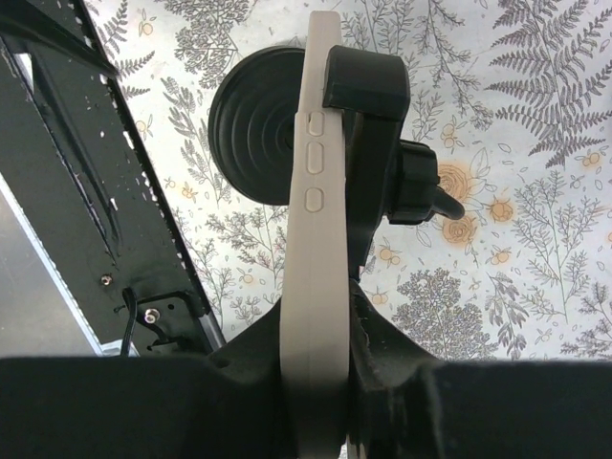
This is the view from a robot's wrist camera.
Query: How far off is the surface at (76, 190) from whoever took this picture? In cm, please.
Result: That's 36 cm.
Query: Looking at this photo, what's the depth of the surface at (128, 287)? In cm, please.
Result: Around 39 cm.
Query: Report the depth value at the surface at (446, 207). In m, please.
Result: Close to 0.14 m.
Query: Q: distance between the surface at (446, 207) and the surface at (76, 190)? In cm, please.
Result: It comes to 33 cm.
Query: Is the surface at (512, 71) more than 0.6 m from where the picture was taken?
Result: nope
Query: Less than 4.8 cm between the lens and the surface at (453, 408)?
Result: yep
